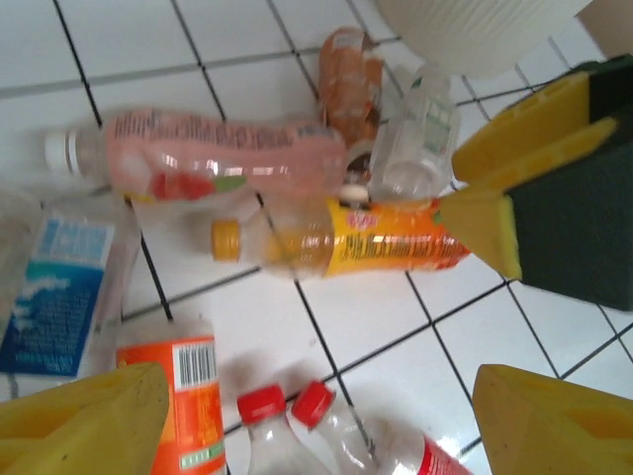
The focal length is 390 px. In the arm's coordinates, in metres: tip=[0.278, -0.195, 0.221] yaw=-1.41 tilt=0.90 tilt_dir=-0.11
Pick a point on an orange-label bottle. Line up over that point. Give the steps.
Orange-label bottle: pixel (192, 439)
Where the gripper would land: (225, 396)
Gap right in the image: about -0.022 m
Gap up in the image: about -0.023 m
Image right, in the arm's axes = (cos(yaw), sin(yaw)) = (cos(-1.41), sin(-1.41)) = (0.160, -0.987)
Image up, in the arm's axes = (-sin(yaw), cos(yaw)) = (0.987, 0.160)
Move = gap right * image right + gap up * image up = -0.022 * (0.160, -0.987) + (-0.023) * (0.987, 0.160) = (-0.026, 0.018) m
Target = tip + move = (0.278, -0.195) + (-0.026, 0.018) = (0.252, -0.177) m
Length of the move = sqrt((-0.026)^2 + 0.018^2) = 0.032 m
Already lined up (within 0.02 m)? 0.032 >= 0.02, so no
